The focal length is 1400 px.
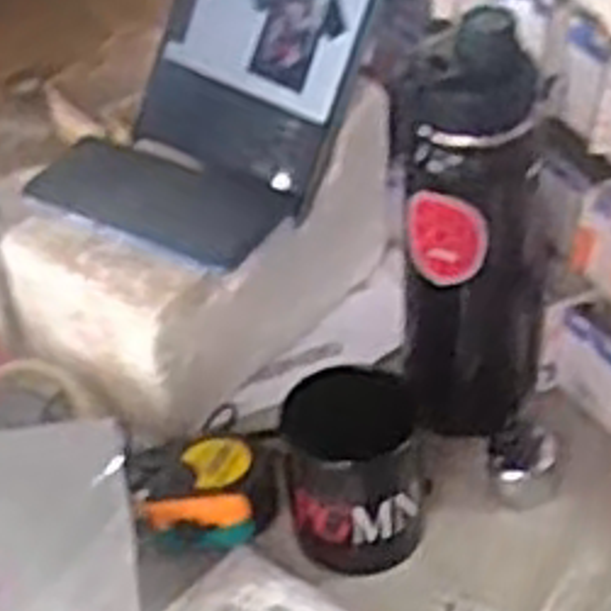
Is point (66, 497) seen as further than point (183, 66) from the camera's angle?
No

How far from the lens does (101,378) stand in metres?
0.93

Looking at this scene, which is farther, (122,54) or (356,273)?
(122,54)

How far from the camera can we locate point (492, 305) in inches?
34.60

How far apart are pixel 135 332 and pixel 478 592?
0.27m

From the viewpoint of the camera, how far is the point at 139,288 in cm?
89.1

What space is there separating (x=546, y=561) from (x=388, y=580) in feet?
0.32

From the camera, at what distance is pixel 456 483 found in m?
0.90

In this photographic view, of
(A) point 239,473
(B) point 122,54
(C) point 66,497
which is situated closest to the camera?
(C) point 66,497

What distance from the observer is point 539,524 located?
87.9 cm

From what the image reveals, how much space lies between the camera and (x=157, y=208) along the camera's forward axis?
103.5 cm

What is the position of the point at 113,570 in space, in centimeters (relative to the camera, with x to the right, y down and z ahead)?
(-10.7, 14.7, 76.8)

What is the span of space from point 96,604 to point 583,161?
0.40 m

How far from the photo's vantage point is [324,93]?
0.94 metres

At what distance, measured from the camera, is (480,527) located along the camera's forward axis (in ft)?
2.89

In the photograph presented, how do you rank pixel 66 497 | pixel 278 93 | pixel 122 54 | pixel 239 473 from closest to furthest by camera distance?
pixel 66 497 < pixel 239 473 < pixel 278 93 < pixel 122 54

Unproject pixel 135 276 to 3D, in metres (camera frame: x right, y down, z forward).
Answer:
(-0.109, -0.019, 0.896)

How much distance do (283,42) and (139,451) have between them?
0.975ft

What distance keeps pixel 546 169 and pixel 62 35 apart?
2.549 feet

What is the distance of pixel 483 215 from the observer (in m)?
0.83

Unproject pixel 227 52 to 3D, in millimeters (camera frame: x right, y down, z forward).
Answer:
(-55, -178, 996)

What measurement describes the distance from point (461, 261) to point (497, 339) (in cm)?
8.5

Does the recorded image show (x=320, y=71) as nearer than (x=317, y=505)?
No
